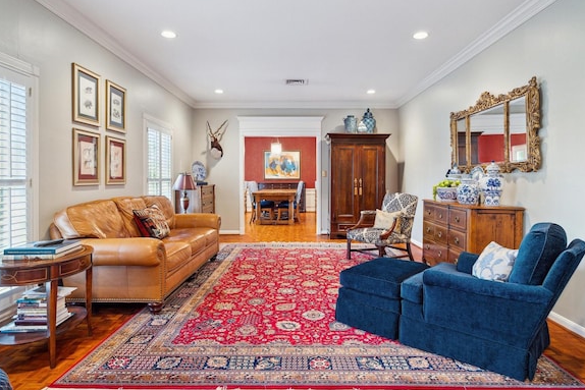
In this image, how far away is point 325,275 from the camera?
398 cm

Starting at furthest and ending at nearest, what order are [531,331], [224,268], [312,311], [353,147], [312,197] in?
[312,197]
[353,147]
[224,268]
[312,311]
[531,331]

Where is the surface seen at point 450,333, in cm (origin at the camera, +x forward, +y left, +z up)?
(209, -101, -88)

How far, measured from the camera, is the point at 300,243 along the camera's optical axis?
590cm

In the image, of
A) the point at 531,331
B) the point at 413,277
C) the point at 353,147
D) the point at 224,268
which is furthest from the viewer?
the point at 353,147

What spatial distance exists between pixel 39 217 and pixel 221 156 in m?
4.26

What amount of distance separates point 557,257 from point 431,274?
2.19 ft

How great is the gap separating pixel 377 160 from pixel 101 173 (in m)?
4.58

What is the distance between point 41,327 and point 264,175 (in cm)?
937

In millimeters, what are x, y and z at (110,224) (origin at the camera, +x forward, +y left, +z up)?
(3298, 1806, -294)

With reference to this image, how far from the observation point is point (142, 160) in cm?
467

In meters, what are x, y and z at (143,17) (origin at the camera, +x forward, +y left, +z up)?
(3.26, 1.46, 1.73)

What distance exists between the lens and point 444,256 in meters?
3.54

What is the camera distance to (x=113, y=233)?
3275 mm

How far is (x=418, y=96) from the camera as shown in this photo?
226 inches

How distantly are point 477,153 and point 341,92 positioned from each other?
2842 mm

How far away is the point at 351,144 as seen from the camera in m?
6.31

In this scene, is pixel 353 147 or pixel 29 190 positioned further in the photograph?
pixel 353 147

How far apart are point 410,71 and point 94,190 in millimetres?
4443

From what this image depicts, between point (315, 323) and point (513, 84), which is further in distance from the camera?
point (513, 84)

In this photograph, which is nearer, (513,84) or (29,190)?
(29,190)

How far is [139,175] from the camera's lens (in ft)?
15.0

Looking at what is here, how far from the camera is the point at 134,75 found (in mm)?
4415
